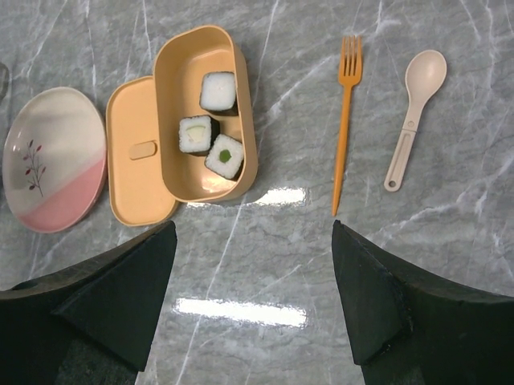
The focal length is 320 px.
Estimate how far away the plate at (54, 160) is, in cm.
46.2
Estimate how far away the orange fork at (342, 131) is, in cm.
32.9
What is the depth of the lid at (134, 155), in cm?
42.4
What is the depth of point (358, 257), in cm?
10.6
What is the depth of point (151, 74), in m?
0.413
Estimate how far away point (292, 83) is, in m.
0.344
